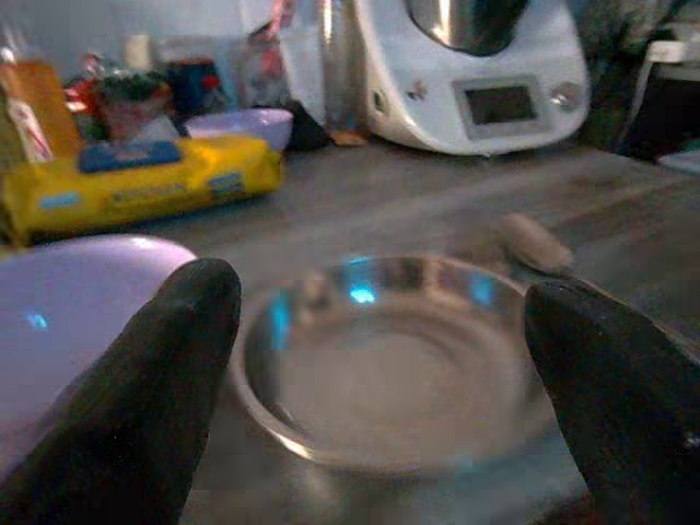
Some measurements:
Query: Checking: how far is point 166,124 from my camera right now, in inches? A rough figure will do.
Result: about 23 in
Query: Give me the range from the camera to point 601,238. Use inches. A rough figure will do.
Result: about 14 in
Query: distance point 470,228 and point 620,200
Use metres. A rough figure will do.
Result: about 0.16 m
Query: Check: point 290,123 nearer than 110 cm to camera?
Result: yes
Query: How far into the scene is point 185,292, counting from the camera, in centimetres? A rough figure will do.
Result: about 8 cm
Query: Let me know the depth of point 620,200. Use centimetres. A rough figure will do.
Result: about 42 cm
